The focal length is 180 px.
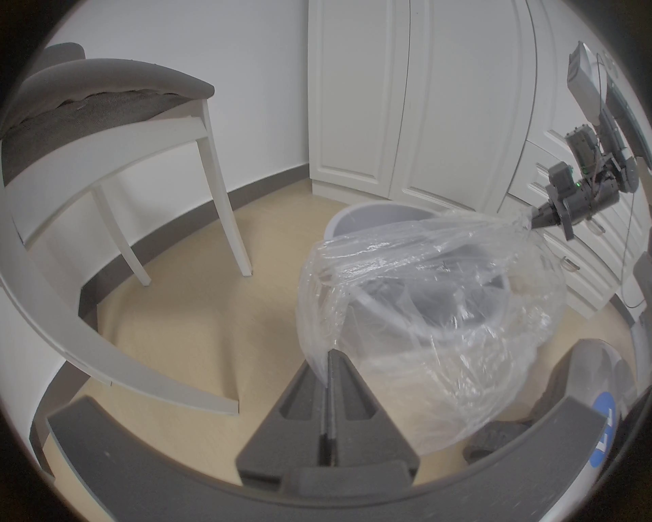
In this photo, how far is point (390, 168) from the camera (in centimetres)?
58.2

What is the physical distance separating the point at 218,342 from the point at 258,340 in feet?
0.303

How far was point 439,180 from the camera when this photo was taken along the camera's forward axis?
506 millimetres

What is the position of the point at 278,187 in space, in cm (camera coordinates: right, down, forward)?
(-26.4, -42.1, 93.0)

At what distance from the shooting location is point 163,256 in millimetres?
518

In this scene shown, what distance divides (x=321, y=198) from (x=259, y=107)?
528mm

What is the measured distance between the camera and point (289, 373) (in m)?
0.288

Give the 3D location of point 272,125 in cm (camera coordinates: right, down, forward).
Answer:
(-26.0, -66.8, 70.5)

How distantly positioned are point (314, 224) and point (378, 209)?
42.3cm

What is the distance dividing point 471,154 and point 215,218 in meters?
1.003

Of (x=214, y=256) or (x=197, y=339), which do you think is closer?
(x=197, y=339)

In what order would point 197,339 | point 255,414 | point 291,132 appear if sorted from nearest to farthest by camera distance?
1. point 255,414
2. point 197,339
3. point 291,132

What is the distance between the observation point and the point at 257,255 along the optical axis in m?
0.531

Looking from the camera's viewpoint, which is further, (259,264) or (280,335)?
(259,264)

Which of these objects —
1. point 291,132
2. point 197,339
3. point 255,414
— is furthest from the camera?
point 291,132

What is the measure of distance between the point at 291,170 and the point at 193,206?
0.583 meters

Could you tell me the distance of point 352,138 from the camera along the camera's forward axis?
0.591m

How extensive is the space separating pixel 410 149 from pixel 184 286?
844 millimetres

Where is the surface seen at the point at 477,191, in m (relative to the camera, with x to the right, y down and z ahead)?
(0.506, -0.232, 0.441)

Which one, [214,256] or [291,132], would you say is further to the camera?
[291,132]

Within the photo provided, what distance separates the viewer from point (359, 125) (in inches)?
21.52

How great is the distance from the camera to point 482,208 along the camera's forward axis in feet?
1.508

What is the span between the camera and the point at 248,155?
0.690m
